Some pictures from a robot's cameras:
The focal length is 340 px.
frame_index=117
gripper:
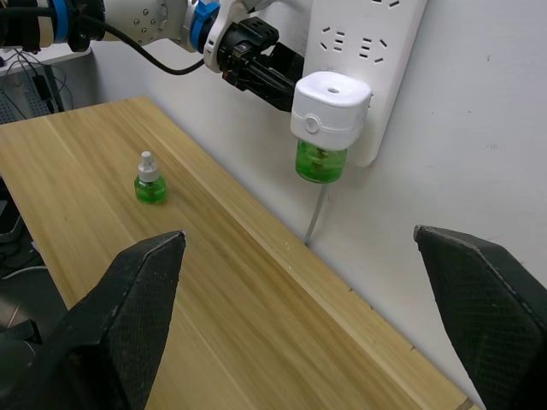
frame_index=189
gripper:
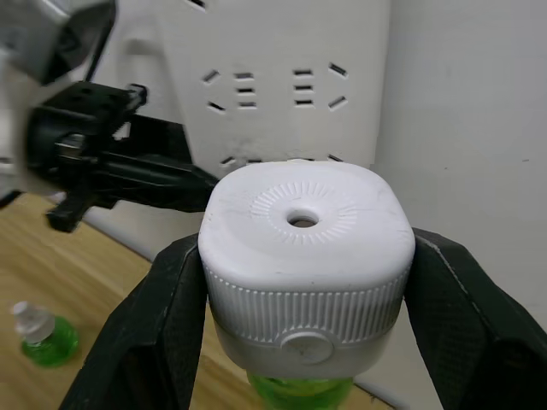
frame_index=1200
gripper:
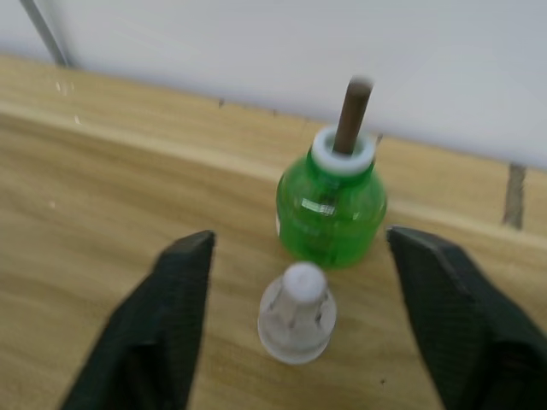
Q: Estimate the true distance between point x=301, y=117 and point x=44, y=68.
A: 19.3 centimeters.
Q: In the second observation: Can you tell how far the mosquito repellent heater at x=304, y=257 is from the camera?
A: 7.8 centimeters.
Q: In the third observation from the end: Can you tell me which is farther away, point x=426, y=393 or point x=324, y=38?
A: Point x=426, y=393.
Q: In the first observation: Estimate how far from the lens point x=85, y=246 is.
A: 44.0 centimeters.
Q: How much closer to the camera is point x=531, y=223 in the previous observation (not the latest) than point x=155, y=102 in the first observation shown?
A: 56.6 centimeters.
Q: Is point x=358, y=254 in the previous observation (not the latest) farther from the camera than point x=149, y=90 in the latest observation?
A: No.
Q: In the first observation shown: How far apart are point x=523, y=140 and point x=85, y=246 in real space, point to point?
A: 48.9 centimeters.
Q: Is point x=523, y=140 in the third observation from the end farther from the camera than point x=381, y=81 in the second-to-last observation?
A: Yes.
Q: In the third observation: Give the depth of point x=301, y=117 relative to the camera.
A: 21.6 centimeters.
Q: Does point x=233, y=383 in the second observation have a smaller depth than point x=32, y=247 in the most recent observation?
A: No.
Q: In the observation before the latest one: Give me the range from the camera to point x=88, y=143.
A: 15.0 centimeters.
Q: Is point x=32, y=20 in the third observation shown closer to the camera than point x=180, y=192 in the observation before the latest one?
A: No.
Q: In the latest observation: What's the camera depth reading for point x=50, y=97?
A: 22.7 centimeters.
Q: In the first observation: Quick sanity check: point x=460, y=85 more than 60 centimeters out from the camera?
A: No.
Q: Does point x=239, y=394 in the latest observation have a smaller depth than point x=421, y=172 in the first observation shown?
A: Yes.
